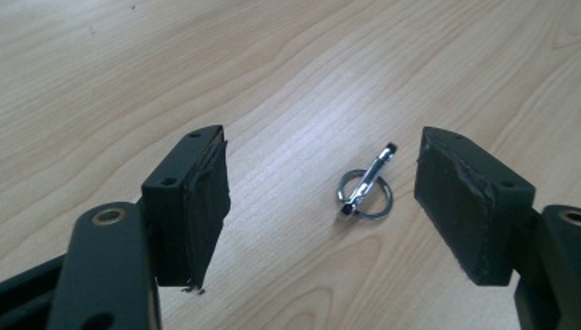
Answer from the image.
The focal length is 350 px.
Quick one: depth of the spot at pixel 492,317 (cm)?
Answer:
About 16.7cm.
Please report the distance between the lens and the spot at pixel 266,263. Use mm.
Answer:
Depth: 169mm.
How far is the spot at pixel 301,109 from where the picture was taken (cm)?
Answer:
Maybe 21.1cm.
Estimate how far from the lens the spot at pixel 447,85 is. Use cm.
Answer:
23.0cm.
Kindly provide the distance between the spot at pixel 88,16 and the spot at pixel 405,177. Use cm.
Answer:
I get 22.6cm.
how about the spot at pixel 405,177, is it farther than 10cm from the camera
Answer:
Yes
